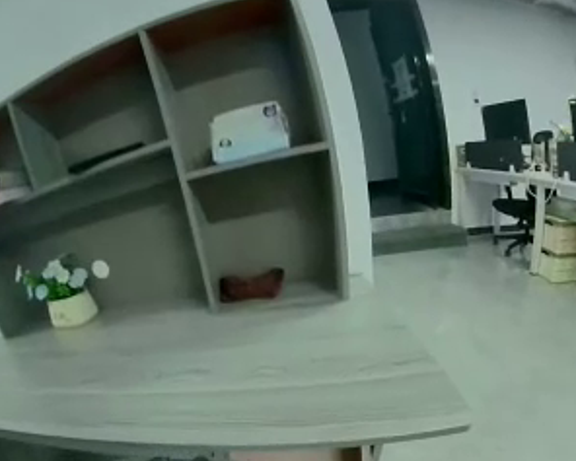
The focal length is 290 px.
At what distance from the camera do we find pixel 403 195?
3.996 m

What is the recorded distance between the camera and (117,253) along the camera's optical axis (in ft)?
2.025

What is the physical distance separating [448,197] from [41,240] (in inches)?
141.26

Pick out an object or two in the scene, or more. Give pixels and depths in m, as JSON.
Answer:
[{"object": "desk", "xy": [203, 384], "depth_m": 0.339}, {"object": "potted plant", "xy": [63, 288], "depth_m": 0.528}]

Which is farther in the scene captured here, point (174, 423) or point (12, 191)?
point (12, 191)

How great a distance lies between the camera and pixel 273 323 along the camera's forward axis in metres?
0.488

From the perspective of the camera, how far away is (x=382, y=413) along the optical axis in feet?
0.918

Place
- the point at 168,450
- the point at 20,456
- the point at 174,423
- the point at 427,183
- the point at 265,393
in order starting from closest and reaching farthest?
the point at 168,450 → the point at 174,423 → the point at 265,393 → the point at 20,456 → the point at 427,183

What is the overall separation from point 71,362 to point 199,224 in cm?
36.0

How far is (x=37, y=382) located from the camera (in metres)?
0.331

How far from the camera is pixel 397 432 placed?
0.252m

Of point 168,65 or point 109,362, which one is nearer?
point 109,362

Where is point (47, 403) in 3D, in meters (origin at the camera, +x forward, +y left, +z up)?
(0.281, 0.344, -0.247)

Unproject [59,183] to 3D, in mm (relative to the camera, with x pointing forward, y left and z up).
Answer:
(459, 420, 116)

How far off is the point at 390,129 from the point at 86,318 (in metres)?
4.032

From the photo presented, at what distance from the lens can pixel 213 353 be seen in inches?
16.15

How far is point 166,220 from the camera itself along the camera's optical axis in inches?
24.18

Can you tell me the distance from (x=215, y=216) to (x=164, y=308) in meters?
0.235
